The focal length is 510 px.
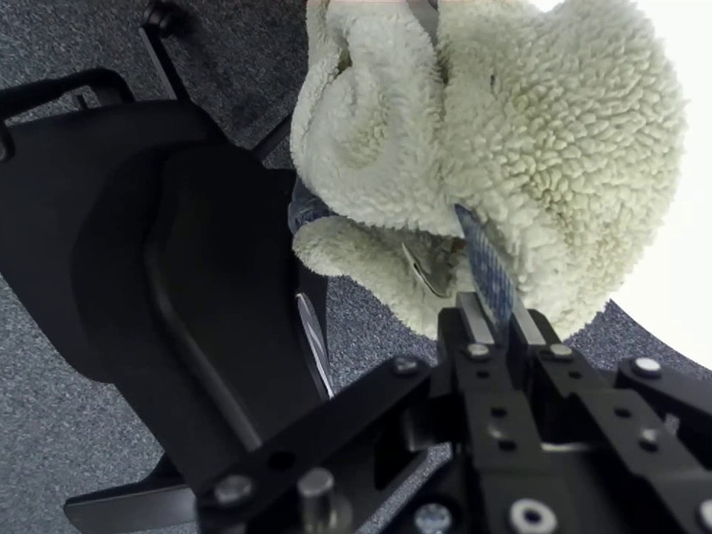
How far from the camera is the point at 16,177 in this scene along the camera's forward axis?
0.76 metres

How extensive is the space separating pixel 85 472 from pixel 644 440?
2.07 m

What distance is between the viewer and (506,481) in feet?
0.25

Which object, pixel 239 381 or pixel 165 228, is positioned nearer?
pixel 239 381

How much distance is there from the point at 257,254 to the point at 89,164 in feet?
1.39

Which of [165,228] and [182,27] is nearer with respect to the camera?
[165,228]

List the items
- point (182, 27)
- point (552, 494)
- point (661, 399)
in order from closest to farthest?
point (552, 494)
point (661, 399)
point (182, 27)

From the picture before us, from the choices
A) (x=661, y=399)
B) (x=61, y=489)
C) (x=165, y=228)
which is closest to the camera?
(x=661, y=399)

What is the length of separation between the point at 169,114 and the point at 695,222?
65.8 cm

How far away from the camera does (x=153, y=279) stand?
329mm

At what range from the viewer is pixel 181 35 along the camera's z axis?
1.09 m

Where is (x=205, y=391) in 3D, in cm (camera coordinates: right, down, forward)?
(-8.5, 7.1, 29.3)

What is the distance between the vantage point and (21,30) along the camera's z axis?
3.652 feet

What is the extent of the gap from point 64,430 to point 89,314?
1706 millimetres

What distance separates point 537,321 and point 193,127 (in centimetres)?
67.8

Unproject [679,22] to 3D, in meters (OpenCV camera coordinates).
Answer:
(0.256, -0.193, 0.385)

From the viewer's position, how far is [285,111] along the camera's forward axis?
45.46 inches

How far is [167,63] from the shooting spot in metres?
1.03

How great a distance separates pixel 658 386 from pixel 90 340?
257 mm

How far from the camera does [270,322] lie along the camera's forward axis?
41.5cm

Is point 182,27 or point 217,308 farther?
point 182,27

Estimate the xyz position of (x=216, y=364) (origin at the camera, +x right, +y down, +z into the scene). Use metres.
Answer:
(-0.082, 0.058, 0.308)

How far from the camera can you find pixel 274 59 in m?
1.10
